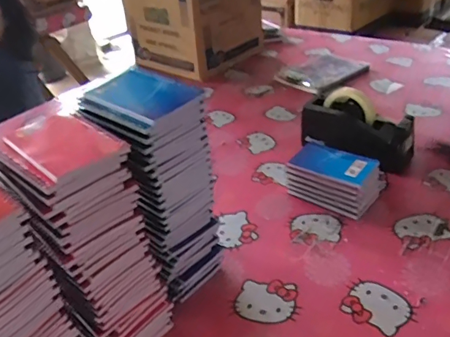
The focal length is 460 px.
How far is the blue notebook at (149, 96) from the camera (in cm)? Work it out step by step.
Endpoints: (80, 101), (203, 91)
Actual size ≈ 14.4 cm
Size in the image = √((203 - 80)² + (101 - 91)²) = 123 px
Depth = focal length · actual size / size in the image = 460 · 14.4 / 123 = 53.9 cm
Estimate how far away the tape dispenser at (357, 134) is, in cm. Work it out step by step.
Endpoints: (303, 108), (414, 144)
Actual size ≈ 21.7 cm
Size in the image = √((414 - 303)² + (144 - 108)²) = 117 px
Depth = focal length · actual size / size in the image = 460 · 21.7 / 117 = 85.3 cm
